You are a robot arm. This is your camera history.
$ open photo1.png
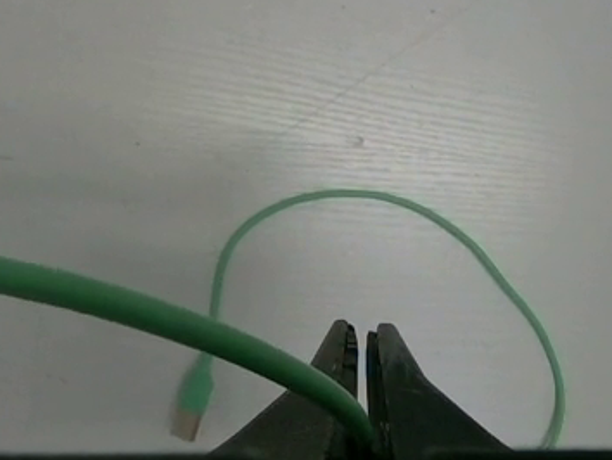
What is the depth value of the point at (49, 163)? 296 millimeters
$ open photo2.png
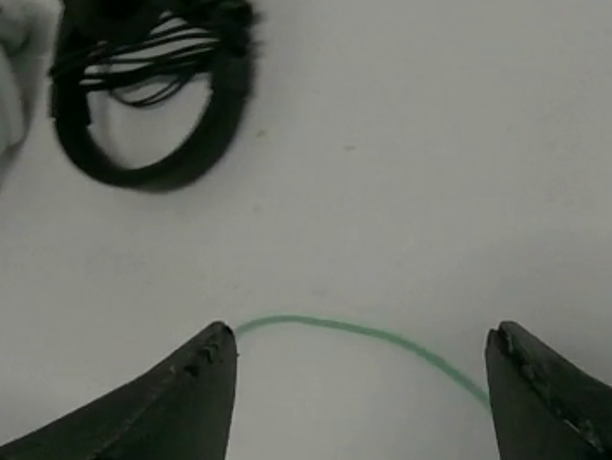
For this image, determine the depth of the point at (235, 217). 424 millimeters
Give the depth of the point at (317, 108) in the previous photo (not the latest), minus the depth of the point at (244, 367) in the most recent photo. -98 millimeters
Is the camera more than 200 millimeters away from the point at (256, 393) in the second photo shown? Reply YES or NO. YES
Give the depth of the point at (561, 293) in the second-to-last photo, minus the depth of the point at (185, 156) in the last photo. -98 millimeters
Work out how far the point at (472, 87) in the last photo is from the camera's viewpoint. 334 millimeters
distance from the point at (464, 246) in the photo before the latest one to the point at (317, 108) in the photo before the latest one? 94 millimeters
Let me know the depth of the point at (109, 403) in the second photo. 100 millimeters
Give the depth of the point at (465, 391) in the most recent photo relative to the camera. 313 millimeters
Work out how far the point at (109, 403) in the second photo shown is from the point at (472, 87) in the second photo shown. 276 millimeters
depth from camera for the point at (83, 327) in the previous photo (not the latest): 304 millimeters
